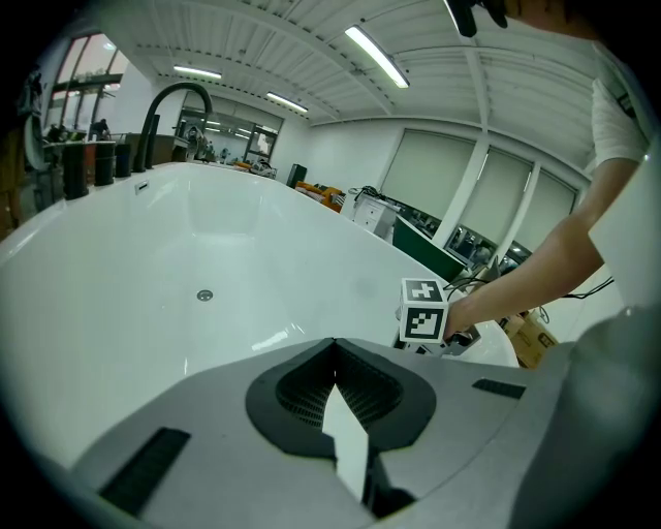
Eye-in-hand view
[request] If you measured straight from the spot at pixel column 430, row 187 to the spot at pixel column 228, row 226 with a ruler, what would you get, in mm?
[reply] 3125mm.
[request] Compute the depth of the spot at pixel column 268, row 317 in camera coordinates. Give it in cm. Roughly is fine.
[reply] 59cm.
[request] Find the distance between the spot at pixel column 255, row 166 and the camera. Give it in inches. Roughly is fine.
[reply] 97in.
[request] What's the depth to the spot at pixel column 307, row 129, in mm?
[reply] 4366mm.
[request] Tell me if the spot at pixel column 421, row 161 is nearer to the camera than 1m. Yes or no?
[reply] No.
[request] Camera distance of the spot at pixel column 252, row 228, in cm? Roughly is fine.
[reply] 105cm.
